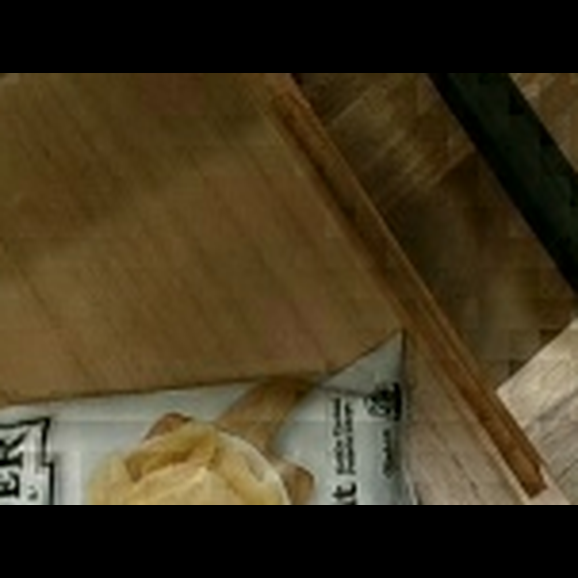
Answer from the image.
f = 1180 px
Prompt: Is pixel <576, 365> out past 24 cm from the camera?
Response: yes

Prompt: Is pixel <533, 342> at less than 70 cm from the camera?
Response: yes

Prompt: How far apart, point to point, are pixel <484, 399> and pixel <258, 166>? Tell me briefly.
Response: Looks like 14.5 cm.

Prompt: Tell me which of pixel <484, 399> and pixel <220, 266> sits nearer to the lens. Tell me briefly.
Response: Looks like pixel <484, 399>.

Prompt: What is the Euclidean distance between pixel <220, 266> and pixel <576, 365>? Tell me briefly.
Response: About 13.5 cm.

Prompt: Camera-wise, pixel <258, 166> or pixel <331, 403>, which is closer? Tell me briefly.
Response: Going with pixel <331, 403>.

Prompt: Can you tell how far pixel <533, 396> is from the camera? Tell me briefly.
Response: That's 42.4 cm.

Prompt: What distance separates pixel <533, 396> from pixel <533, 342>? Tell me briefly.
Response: 2.0 cm or so.

